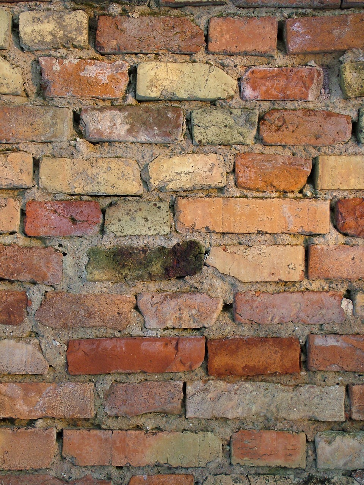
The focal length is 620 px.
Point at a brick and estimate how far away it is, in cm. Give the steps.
Position in the image: (263, 401)
Endpoints: (185, 398), (343, 404)
Apparent span = sqrt((343 - 185)**2 + (404 - 398)**2) = 158 px
Real span ~ 24.9 cm
Depth = focal length * real span / apparent span = 620 * 24.9 / 158 = 97.7 cm
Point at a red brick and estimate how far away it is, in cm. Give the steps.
Position in the image: (135, 355)
Endpoints: (67, 357), (204, 352)
Apparent span = sqrt((204 - 67)**2 + (357 - 352)**2) = 137 px
Real span ~ 21.8 cm
Depth = focal length * real span / apparent span = 620 * 21.8 / 137 = 98.7 cm
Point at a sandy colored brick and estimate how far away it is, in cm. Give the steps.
Position in the image: (91, 176)
Endpoints: (39, 174), (140, 179)
Apparent span = sqrt((140 - 39)**2 + (179 - 174)**2) = 101 px
Real span ~ 16.0 cm
Depth = focal length * real span / apparent span = 620 * 16.0 / 101 = 98.2 cm
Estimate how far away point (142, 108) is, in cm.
97.8
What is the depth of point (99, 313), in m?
0.984
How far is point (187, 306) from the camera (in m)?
0.982
